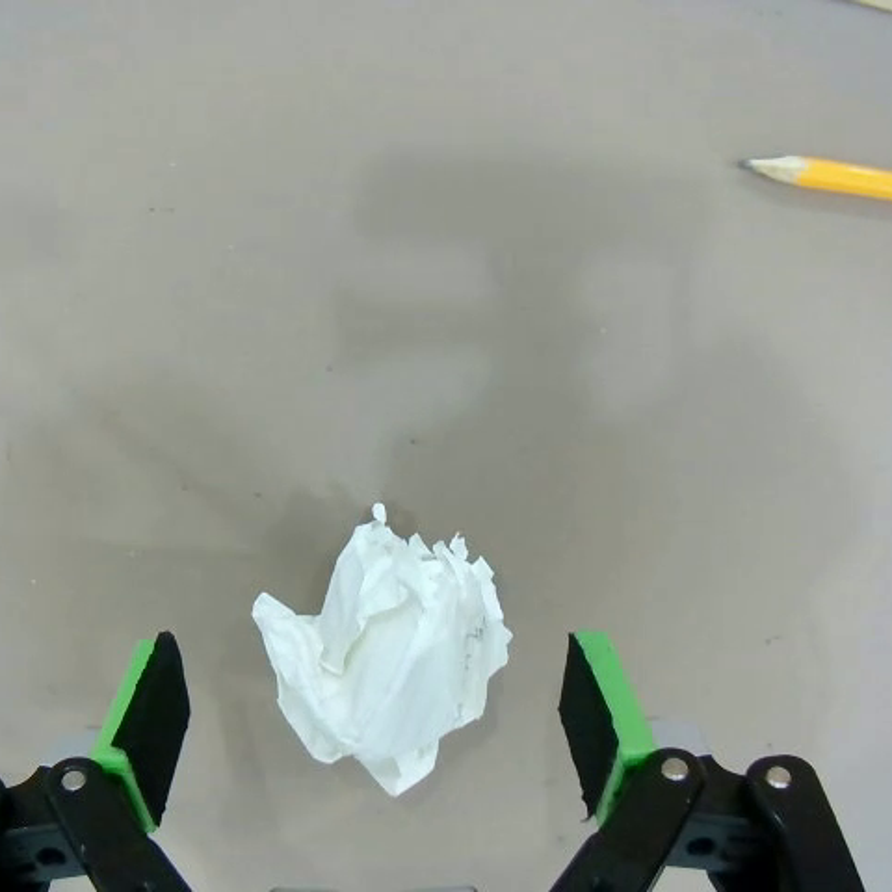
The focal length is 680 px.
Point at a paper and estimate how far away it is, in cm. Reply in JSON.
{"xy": [381, 673], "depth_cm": 13.0}
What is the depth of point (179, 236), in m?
0.154
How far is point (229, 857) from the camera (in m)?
0.196
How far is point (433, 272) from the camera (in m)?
0.149
